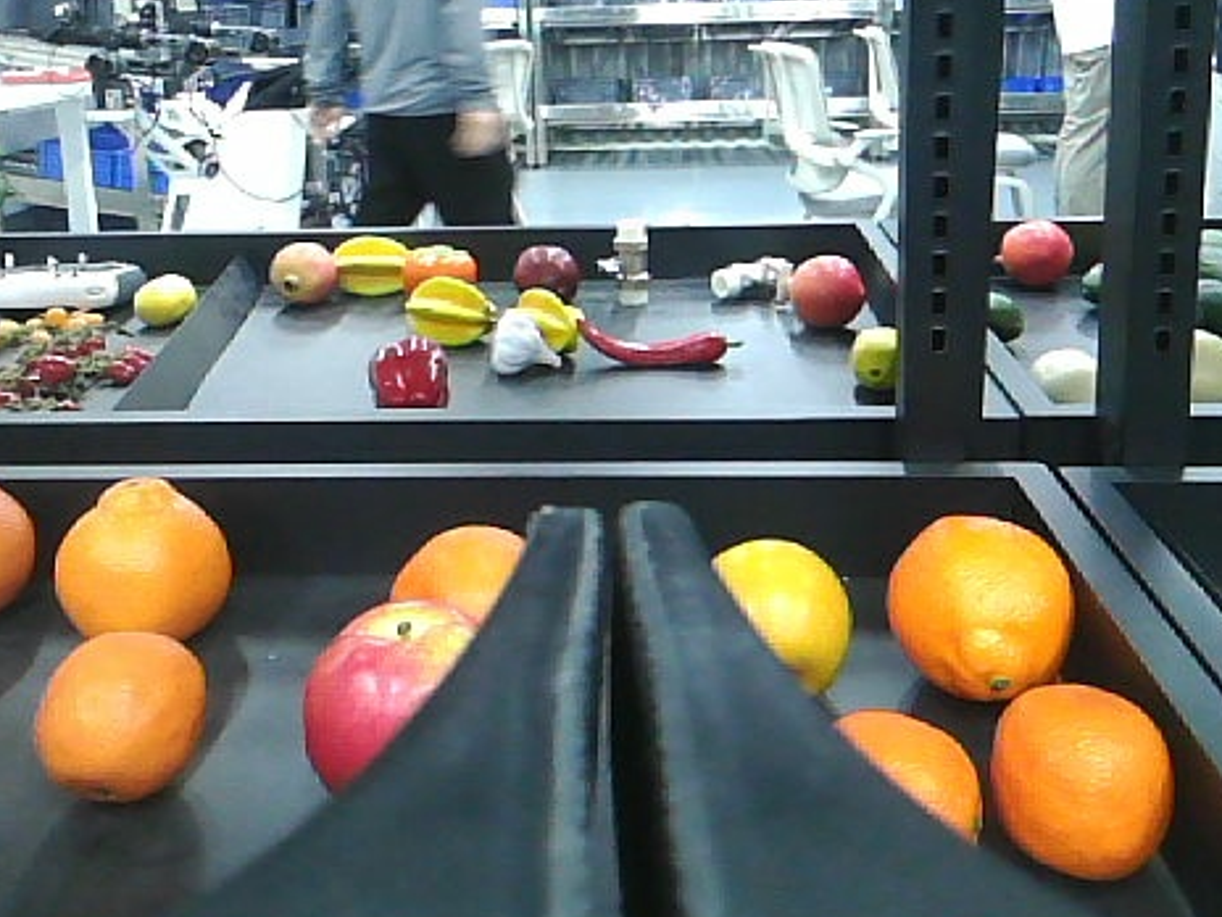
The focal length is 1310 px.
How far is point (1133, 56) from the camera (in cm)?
77.3
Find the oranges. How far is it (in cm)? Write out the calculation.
Location: (978, 607)
Endpoints: (888, 608), (1073, 608)
Size in the image = 1073 - 888 = 185 px
Physical size: about 9.0 cm
Depth = focal length * physical size / size in the image = 1310 * 9.0 / 185 = 63.7 cm
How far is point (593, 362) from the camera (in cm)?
124.8
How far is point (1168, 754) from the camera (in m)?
0.542
